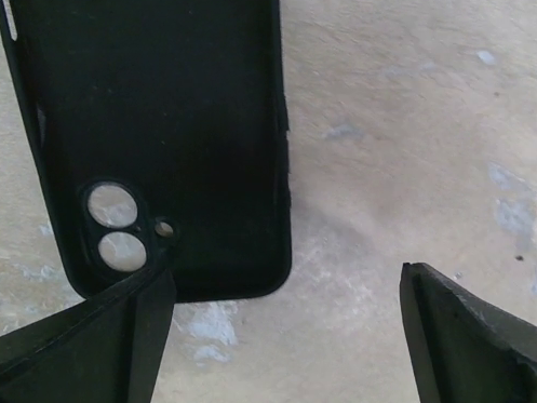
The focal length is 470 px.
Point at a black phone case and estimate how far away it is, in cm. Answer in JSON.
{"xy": [145, 45], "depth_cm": 13.3}
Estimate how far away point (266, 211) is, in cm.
16.1
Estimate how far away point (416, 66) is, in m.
0.147
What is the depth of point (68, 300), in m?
0.170
